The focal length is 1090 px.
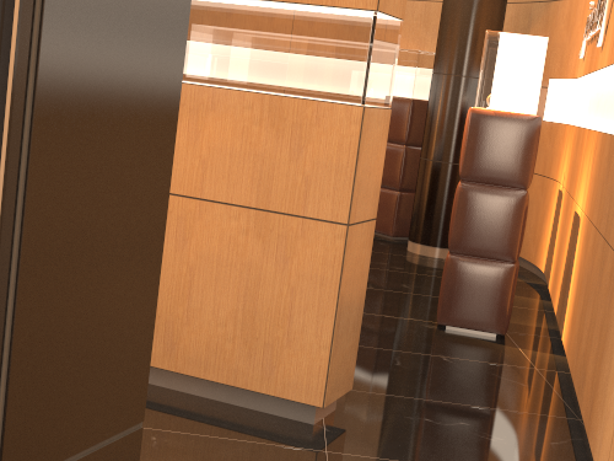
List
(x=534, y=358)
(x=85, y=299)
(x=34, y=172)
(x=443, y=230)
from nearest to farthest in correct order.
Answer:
(x=34, y=172) → (x=85, y=299) → (x=534, y=358) → (x=443, y=230)

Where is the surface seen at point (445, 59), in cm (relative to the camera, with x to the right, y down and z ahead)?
(133, -164, 1056)

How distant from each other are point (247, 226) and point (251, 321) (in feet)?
1.42

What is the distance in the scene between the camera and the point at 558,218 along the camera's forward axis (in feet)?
30.3

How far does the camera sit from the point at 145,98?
1601 mm

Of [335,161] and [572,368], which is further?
[572,368]

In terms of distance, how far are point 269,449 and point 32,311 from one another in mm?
3226

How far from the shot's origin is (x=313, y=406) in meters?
4.88

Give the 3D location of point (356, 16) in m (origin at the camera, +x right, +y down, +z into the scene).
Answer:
(0.21, -0.91, 4.67)

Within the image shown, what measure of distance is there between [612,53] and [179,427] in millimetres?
3681

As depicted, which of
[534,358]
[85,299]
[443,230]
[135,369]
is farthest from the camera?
[443,230]

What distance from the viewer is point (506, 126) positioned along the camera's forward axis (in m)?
7.13

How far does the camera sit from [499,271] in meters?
7.25

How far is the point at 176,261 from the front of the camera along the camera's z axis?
5059 mm

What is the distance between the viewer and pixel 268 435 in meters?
4.70

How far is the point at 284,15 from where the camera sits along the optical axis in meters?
4.78

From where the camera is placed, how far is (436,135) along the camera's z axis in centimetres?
1064

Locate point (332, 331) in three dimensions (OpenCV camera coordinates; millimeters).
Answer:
(110, 445, 4814)

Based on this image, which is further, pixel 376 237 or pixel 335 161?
pixel 376 237

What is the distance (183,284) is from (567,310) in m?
2.94

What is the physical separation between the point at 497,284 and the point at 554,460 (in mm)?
2442

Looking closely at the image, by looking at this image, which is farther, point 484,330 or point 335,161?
point 484,330

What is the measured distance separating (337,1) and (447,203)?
6.13m
